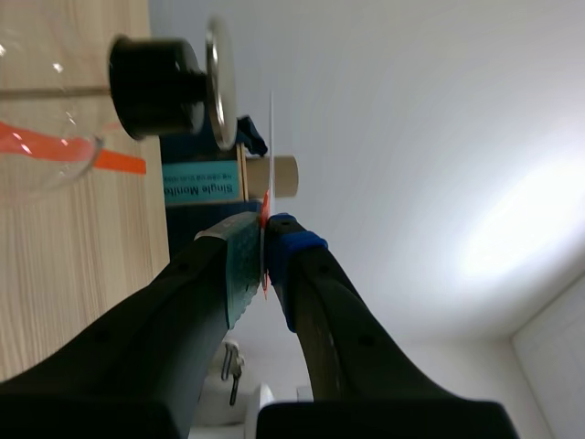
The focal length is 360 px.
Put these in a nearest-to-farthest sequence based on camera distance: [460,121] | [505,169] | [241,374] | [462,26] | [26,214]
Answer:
[26,214]
[462,26]
[460,121]
[505,169]
[241,374]

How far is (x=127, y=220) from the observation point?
39.4 cm

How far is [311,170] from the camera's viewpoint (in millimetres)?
1195

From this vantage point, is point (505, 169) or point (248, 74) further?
point (505, 169)

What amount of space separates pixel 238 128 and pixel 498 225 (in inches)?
48.58

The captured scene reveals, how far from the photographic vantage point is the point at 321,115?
1032 mm

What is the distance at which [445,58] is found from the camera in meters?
0.911

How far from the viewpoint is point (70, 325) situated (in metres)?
0.279

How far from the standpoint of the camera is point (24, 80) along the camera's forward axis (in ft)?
0.805

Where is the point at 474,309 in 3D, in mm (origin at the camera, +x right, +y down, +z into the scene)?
(1019, 532, 2046)

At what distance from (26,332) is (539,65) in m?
1.179

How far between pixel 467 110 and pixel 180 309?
3.711 feet

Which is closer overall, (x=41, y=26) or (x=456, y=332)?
(x=41, y=26)

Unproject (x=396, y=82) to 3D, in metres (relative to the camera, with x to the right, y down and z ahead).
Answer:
(0.264, -0.363, 0.960)

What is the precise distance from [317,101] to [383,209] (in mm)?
538

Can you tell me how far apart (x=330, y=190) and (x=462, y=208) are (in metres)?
0.524

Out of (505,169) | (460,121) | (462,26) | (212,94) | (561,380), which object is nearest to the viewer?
(212,94)

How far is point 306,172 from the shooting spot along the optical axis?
120.2 centimetres

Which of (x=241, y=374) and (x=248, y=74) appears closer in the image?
(x=248, y=74)

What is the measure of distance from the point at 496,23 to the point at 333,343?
1042mm

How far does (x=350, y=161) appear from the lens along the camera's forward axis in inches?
46.06

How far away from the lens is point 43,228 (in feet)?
0.842

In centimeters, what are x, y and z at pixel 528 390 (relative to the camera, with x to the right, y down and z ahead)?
(147.8, 111.3, 225.9)
